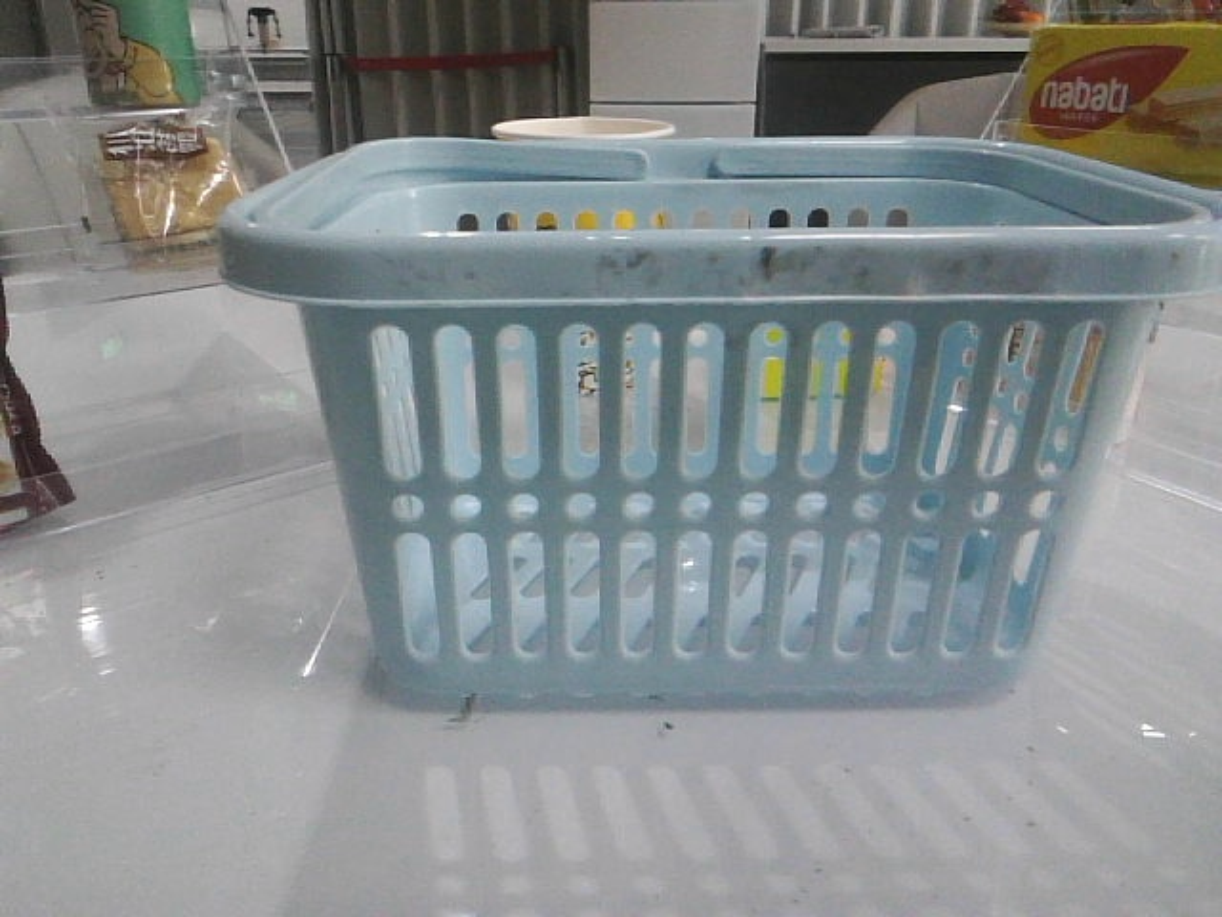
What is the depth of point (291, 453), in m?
0.562
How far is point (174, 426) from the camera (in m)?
0.609
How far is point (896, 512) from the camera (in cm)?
31.2
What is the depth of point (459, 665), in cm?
34.0
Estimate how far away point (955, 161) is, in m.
0.448
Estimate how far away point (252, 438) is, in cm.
58.3
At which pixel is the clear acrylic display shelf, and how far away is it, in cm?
(1154, 121), 58.4 cm
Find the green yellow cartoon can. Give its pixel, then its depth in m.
(132, 54), 0.571 m
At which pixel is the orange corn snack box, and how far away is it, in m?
(1081, 379), 0.293 m
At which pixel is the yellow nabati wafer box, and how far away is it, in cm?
(1142, 92), 58.6 cm
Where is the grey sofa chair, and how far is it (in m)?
(967, 106), 1.625 m
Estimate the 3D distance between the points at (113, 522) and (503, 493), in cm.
28.8
